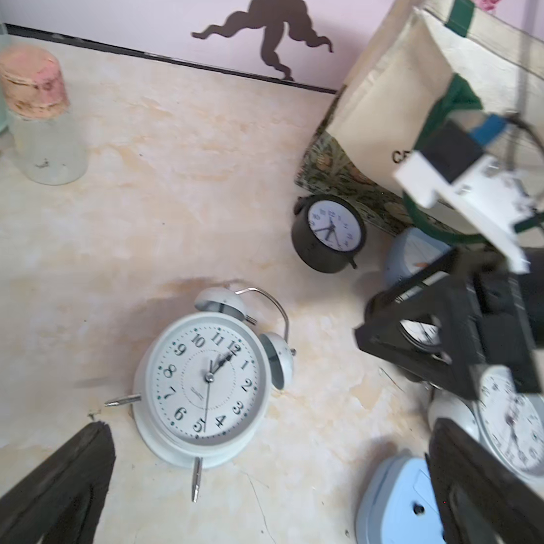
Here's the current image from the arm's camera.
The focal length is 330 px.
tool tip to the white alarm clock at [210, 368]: 18.5 cm.
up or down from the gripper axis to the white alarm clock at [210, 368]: Down.
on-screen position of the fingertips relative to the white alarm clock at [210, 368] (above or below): Below.
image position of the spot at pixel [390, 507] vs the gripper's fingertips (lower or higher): Lower.
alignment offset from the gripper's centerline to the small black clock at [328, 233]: Right by 7.7 cm and down by 7.1 cm.
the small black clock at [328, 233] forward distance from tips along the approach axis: 30.6 cm.
